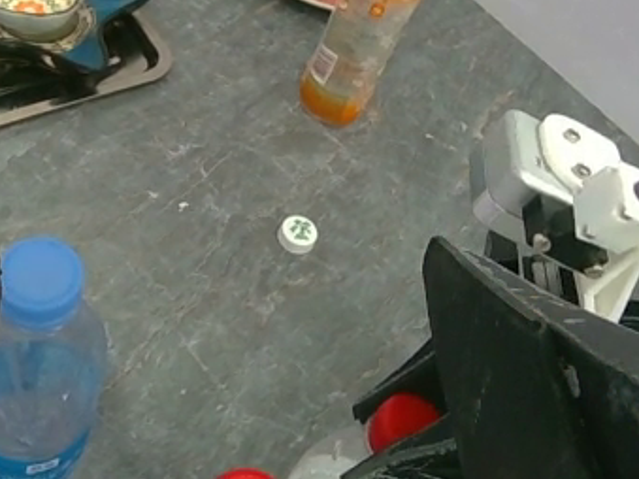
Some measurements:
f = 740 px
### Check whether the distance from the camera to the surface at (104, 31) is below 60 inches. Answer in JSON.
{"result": true}

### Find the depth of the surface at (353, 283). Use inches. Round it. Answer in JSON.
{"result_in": 23}

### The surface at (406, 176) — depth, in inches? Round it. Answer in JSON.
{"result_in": 27}

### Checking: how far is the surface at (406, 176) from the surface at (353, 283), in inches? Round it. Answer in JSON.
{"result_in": 5}

